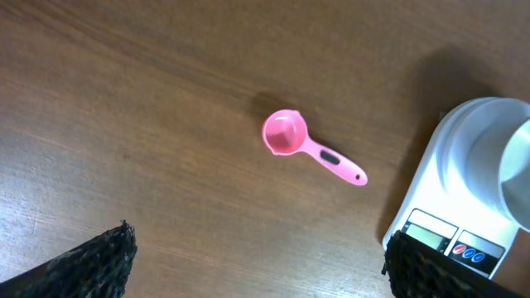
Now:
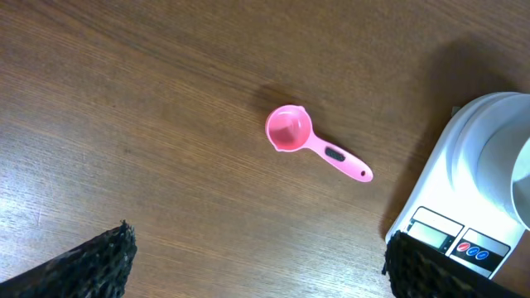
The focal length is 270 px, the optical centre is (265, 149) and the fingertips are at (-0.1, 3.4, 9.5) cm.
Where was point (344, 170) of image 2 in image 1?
[340, 173]
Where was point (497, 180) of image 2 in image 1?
[486, 181]
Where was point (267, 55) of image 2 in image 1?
[262, 65]
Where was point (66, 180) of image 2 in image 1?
[64, 186]
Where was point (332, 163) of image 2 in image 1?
[328, 167]
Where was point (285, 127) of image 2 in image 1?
[281, 131]
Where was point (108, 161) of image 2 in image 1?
[106, 166]
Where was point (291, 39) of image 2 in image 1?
[286, 49]
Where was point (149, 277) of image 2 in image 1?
[146, 287]
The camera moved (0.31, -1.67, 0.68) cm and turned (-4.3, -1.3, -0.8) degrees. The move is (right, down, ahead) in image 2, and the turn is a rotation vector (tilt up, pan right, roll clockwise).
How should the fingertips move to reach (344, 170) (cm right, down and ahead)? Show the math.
Match in image 1: (340, 173)
Lens distortion: small
Without the rotation = (340, 173) rotated by (4.3, 1.3, 0.8) degrees = (346, 154)
Disparity in y = 154 - 170 = -16 px
Pixels from centre = 154 - 149 = 5 px
Depth = (focal length * move down - pixels from centre * move ahead) / disparity = (270 * (-1.67) - 5 * 0.68) / (-16) = (-450.9 - 3.4) / (-16) = -454.3 / (-16) = 28.4 cm
Right of the camera = (x - centre x) * depth / focal length = (344 - 265) * 28.4 / 270 = 8.3 cm
Down from the camera = (y - centre y) * depth / focal length = (170 - 149) * 28.4 / 270 = 2.2 cm
From the fingertips = (right, down, depth) - fingertips = (8.3, 2.2, 28.4) - (-0.1, 3.4, 9.5) = (8.4, -1.2, 18.9) cm
If I closed now, would that point be between the fingertips? no
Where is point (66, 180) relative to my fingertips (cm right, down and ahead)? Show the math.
Match in image 1: (64, 186)
Lens distortion: small
Without the rotation = (64, 186) rotated by (4.3, 1.3, 0.8) degrees = (74, 162)
Disparity in y = 162 - 180 = -18 px
Pixels from centre = 162 - 149 = 13 px
Depth = (focal length * move down - pixels from centre * move ahead) / disparity = (270 * (-1.67) - 13 * 0.68) / (-18) = (-450.9 - 8.84) / (-18) = -459.74 / (-18) = 25.5 cm
Right of the camera ≈ -19.0 cm
Down from the camera ≈ 2.9 cm
From the fingertips = (right, down, depth) - fingertips = (-19.0, 2.9, 25.5) - (-0.1, 3.4, 9.5) = (-18.9, -0.5, 16.0) cm
If I closed now, would that point be between the fingertips? no
